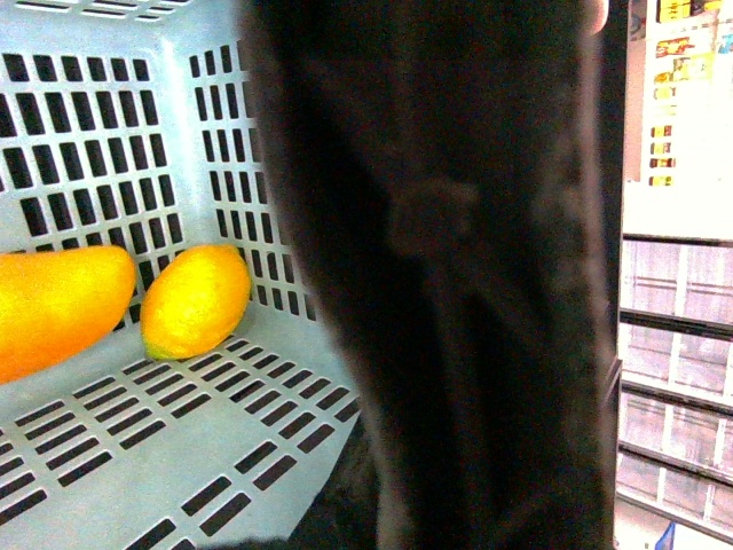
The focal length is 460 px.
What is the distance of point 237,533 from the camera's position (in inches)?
7.58

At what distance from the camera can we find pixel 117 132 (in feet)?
0.916

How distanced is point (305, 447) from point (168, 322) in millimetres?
120

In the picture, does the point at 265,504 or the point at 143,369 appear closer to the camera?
the point at 265,504

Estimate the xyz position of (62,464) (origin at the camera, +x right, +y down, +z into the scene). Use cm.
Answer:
(-15.1, 9.1, 22.6)

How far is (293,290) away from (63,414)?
151 millimetres

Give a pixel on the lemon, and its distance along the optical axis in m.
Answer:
[194,300], 0.285 m

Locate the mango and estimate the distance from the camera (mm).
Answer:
(52,307), 229 mm

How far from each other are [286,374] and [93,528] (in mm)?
126

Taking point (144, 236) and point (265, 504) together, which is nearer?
point (265, 504)

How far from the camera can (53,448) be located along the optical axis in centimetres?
23.6

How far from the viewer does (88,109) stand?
266 mm

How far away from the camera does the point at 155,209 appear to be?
0.995ft

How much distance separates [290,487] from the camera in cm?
21.3

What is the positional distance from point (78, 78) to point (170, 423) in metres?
0.203

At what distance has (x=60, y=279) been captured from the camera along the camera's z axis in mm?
236

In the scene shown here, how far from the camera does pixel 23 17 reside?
23.3cm

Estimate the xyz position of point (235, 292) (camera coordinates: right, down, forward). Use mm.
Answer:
(-85, 8, 299)
